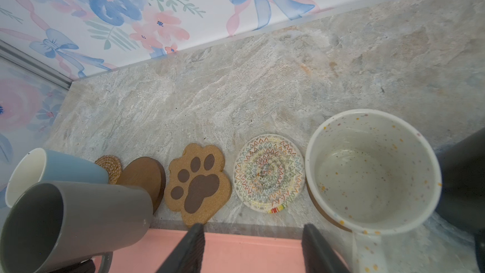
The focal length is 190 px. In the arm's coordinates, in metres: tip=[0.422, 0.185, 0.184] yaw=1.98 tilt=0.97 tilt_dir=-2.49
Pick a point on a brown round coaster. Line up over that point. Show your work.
Brown round coaster: at (143, 174)
Going straight down, the gripper lands at: (294, 229)
Gap right in the image ≈ -0.257 m
Gap up in the image ≈ 0.084 m
Image right, in the arm's axes = (cos(yaw), sin(yaw)) = (cos(1.98), sin(1.98)) = (-0.398, 0.917)
Image up, in the arm's axes = (-sin(yaw), cos(yaw)) = (-0.917, -0.398)
Move = gap right × image right + gap up × image up = -0.257 × (-0.398, 0.917) + 0.084 × (-0.917, -0.398) = (0.025, -0.269) m
New position = tip + move = (0.422, 0.185) + (0.025, -0.269) = (0.447, -0.084) m
Length of the move = √(0.025² + (-0.269)²) = 0.270 m
Lined up already (within 0.02 m)? 0.270 ≥ 0.02, so no
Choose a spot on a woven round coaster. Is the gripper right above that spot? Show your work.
Woven round coaster: at (269, 174)
Going straight down, the gripper lands at: (294, 229)
Gap right in the image ≈ -0.027 m
Gap up in the image ≈ 0.066 m
Image right, in the arm's axes = (cos(yaw), sin(yaw)) = (cos(1.98), sin(1.98)) = (-0.398, 0.917)
Image up, in the arm's axes = (-sin(yaw), cos(yaw)) = (-0.917, -0.398)
Move = gap right × image right + gap up × image up = -0.027 × (-0.398, 0.917) + 0.066 × (-0.917, -0.398) = (-0.050, -0.051) m
New position = tip + move = (0.422, 0.185) + (-0.050, -0.051) = (0.372, 0.134) m
Length of the move = √((-0.050)² + (-0.051)²) = 0.071 m
Lined up (within 0.02 m)? 0.071 ≥ 0.02, so no
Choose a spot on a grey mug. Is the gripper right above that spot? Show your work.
Grey mug: at (69, 221)
Going straight down, the gripper lands at: (294, 229)
Gap right in the image ≈ -0.186 m
Gap up in the image ≈ 0.008 m
Image right, in the arm's axes = (cos(yaw), sin(yaw)) = (cos(1.98), sin(1.98)) = (-0.398, 0.917)
Image up, in the arm's axes = (-sin(yaw), cos(yaw)) = (-0.917, -0.398)
Move = gap right × image right + gap up × image up = -0.186 × (-0.398, 0.917) + 0.008 × (-0.917, -0.398) = (0.067, -0.174) m
New position = tip + move = (0.422, 0.185) + (0.067, -0.174) = (0.489, 0.011) m
Length of the move = √(0.067² + (-0.174)²) = 0.186 m
Lined up (within 0.02 m)? 0.186 ≥ 0.02, so no
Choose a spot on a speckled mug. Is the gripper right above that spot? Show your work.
Speckled mug: at (373, 173)
Going straight down, the gripper lands at: (294, 229)
Gap right in the image ≈ 0.099 m
Gap up in the image ≈ 0.054 m
Image right, in the arm's axes = (cos(yaw), sin(yaw)) = (cos(1.98), sin(1.98)) = (-0.398, 0.917)
Image up, in the arm's axes = (-sin(yaw), cos(yaw)) = (-0.917, -0.398)
Move = gap right × image right + gap up × image up = 0.099 × (-0.398, 0.917) + 0.054 × (-0.917, -0.398) = (-0.089, 0.069) m
New position = tip + move = (0.422, 0.185) + (-0.089, 0.069) = (0.333, 0.254) m
Length of the move = √((-0.089)² + 0.069²) = 0.113 m
Lined up (within 0.02 m)? 0.113 ≥ 0.02, so no
